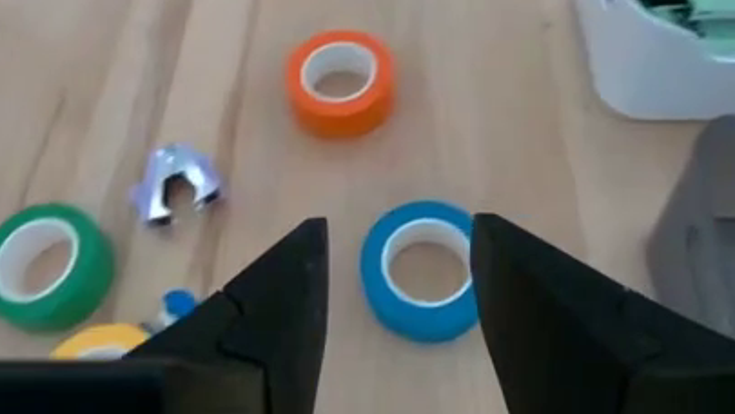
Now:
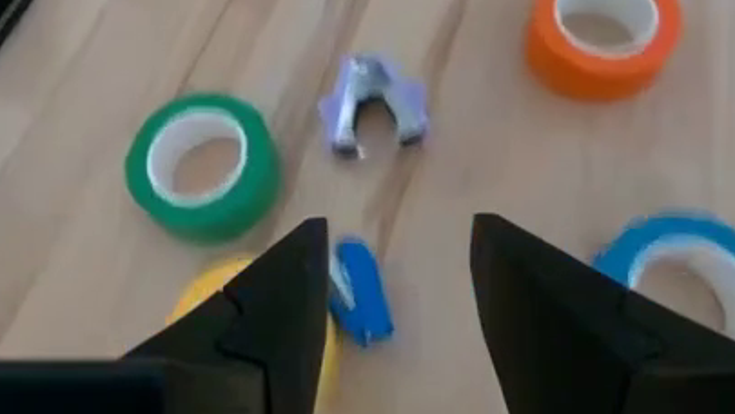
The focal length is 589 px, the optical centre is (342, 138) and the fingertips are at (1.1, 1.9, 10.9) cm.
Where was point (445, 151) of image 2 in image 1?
[244, 202]
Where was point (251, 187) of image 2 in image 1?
[84, 274]
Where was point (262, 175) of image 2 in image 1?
[93, 261]
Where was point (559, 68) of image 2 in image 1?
[314, 118]
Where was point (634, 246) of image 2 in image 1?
[383, 235]
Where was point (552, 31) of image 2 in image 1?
[302, 92]
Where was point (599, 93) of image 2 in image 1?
[350, 130]
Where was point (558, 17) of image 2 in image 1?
[304, 81]
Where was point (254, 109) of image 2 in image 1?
[81, 210]
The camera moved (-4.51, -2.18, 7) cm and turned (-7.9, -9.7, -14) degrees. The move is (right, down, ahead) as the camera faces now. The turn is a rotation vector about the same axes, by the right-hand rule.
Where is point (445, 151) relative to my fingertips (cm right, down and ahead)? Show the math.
Same point in image 1: (244, 202)
Lens distortion: small
Without the rotation = (244, 202) rotated by (7.9, 9.7, 14) degrees = (341, 108)
Disparity in x = 341 - 445 = -104 px
Pixels from centre = 341 - 342 = -1 px
Depth = (focal length × move right - pixels from centre × move ahead) / disparity = (589 × (-4.51) - (-1) × 7) / (-104) = (-2656.39 - (-7)) / (-104) = -2649.39 / (-104) = 25.5 cm
Right of the camera = (x - centre x) × depth / focal length = (445 - 342) × 25.5 / 589 = 4.5 cm
Down from the camera = (y - centre y) × depth / focal length = (151 - 138) × 25.5 / 589 = 0.6 cm
Offset = (right, down, depth) - fingertips = (4.5, 0.6, 25.5) - (1.1, 1.9, 10.9) = (3.4, -1.3, 14.6) cm
Between the fingers? no
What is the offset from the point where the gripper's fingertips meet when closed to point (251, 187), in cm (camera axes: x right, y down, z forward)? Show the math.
Same point in image 1: (84, 274)
Lens distortion: small
Without the rotation = (84, 274) rotated by (7.9, 9.7, 14) degrees = (184, 136)
Disparity in x = 184 - 251 = -67 px
Pixels from centre = 184 - 342 = -158 px
Depth = (focal length × move right - pixels from centre × move ahead) / disparity = (589 × (-4.51) - (-158) × 7) / (-67) = (-2656.39 - (-1106)) / (-67) = -1550.39 / (-67) = 23.1 cm
Right of the camera = (x - centre x) × depth / focal length = (251 - 342) × 23.1 / 589 = -3.6 cm
Down from the camera = (y - centre y) × depth / focal length = (187 - 138) × 23.1 / 589 = 1.9 cm
Offset = (right, down, depth) - fingertips = (-3.6, 1.9, 23.1) - (1.1, 1.9, 10.9) = (-4.7, 0.0, 12.2) cm
Between the fingers? no
